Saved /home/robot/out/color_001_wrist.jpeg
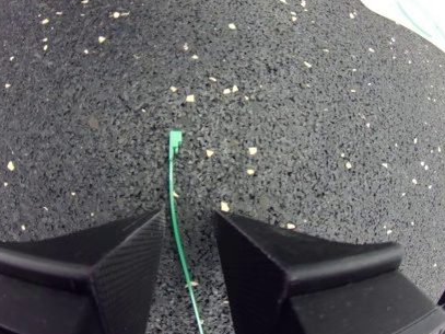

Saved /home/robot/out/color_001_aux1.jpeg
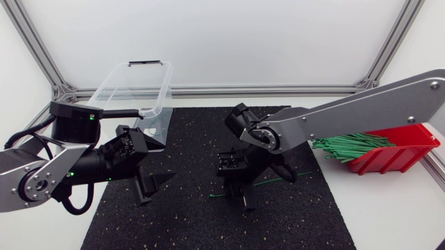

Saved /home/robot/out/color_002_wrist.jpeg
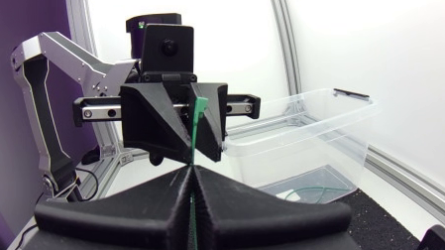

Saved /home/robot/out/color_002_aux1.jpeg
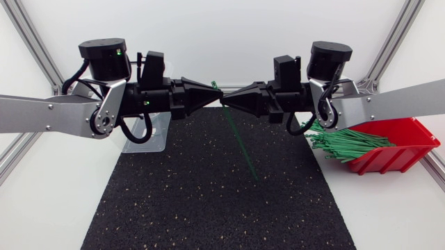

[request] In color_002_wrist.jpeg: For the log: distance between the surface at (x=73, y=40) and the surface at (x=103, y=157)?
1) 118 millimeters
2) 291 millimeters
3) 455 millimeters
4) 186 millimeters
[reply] 3) 455 millimeters
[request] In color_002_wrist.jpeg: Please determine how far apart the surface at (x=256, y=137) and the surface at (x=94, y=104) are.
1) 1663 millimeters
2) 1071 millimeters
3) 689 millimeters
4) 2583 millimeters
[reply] 3) 689 millimeters
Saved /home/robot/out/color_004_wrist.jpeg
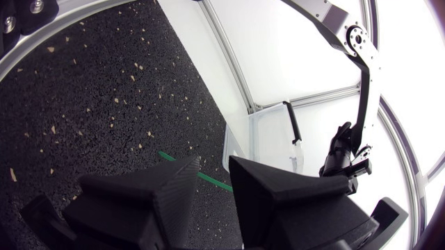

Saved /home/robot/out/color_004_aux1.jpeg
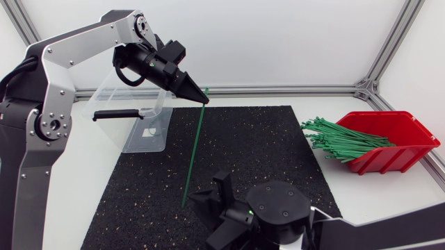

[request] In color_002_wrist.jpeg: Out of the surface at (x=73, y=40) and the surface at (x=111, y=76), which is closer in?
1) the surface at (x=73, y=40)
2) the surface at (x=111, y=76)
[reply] 2) the surface at (x=111, y=76)
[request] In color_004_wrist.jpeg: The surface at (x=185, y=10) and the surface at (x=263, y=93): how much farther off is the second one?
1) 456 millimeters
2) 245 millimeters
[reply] 1) 456 millimeters
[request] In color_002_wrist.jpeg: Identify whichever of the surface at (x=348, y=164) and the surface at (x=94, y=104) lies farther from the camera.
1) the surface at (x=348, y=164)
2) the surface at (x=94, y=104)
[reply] 1) the surface at (x=348, y=164)
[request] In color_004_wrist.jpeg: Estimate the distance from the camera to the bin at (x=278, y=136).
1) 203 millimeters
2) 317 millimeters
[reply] 2) 317 millimeters
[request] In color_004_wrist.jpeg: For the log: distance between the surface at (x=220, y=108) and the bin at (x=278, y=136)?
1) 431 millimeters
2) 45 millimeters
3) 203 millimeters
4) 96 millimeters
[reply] 3) 203 millimeters
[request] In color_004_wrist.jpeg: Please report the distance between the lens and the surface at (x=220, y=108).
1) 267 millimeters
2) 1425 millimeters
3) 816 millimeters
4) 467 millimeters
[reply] 4) 467 millimeters
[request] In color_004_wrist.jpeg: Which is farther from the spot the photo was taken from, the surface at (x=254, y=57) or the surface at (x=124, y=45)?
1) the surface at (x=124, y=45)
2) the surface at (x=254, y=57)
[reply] 2) the surface at (x=254, y=57)
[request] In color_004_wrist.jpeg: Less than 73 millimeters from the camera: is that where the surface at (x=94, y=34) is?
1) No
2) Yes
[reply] 1) No
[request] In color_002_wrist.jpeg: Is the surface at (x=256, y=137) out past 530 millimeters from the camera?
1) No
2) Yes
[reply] 2) Yes
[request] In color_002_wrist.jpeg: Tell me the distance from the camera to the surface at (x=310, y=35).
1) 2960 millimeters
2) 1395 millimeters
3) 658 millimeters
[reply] 3) 658 millimeters
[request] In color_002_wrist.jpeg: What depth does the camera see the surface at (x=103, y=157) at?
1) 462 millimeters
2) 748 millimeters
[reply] 2) 748 millimeters
